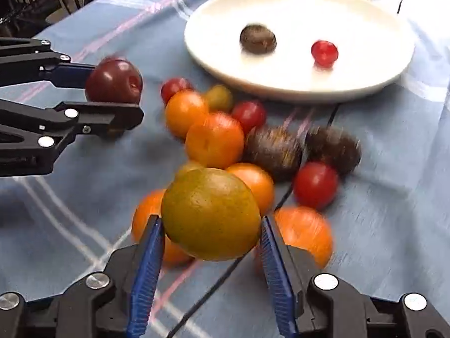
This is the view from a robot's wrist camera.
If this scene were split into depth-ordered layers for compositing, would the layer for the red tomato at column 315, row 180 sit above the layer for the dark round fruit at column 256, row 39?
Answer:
yes
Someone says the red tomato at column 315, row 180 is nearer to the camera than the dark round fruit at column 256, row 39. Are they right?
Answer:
yes
